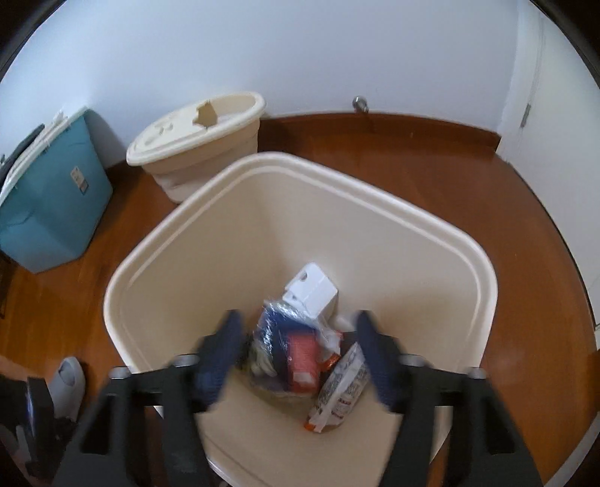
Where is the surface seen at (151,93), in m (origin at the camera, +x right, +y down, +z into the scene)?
(-0.477, -0.531, 0.499)

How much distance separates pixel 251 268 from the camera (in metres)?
0.258

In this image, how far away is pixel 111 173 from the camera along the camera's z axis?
0.681 metres

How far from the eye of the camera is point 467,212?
48.4 cm

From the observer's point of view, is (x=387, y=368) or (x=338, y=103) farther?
(x=338, y=103)

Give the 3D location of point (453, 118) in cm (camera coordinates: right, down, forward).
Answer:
(61.1, -54.3, 63.8)

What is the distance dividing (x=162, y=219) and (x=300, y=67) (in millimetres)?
600

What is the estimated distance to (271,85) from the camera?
22.47 inches

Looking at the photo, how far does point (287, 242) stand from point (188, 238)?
114mm

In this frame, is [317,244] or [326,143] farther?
[326,143]

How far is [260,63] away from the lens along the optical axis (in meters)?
0.502

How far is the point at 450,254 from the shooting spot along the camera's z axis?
141 millimetres

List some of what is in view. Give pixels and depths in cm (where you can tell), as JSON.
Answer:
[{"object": "teal storage box", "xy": [48, 195]}, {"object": "cream bin", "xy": [262, 165], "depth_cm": 19.8}, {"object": "wrapper", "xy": [341, 390]}, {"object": "red box", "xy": [300, 356]}, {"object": "white box", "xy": [313, 290]}, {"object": "lidded cream container", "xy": [195, 139], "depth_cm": 38.5}]

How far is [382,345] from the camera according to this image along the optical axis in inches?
3.46

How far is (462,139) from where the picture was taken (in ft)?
2.265

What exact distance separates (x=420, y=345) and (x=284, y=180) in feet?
0.644

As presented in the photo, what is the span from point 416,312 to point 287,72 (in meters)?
0.712

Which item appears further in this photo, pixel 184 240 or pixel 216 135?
pixel 216 135
